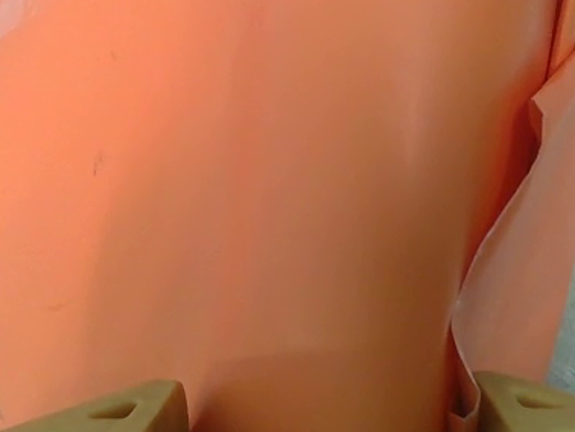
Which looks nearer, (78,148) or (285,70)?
(285,70)

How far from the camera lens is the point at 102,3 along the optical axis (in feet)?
0.38

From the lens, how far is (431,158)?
0.08 m

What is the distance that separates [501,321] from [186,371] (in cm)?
5.0

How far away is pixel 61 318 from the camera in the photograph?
0.11 m

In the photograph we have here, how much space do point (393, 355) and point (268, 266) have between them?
0.02 m

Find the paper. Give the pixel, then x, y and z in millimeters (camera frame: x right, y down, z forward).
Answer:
(218, 128), at (-11, -14, 96)

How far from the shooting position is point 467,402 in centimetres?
8.1

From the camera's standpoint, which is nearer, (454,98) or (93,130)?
(454,98)

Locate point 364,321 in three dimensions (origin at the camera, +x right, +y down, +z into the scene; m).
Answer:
(0.010, 0.013, 0.076)

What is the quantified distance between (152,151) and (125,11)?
29 millimetres

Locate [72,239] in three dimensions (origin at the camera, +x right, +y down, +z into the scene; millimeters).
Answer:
(-40, 4, 114)

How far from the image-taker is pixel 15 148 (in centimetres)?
12.4

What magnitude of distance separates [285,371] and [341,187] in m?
0.03

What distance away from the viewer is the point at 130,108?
10.9 cm

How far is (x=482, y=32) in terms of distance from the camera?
0.08 metres

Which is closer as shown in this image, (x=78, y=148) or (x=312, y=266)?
(x=312, y=266)

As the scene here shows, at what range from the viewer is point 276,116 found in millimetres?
83
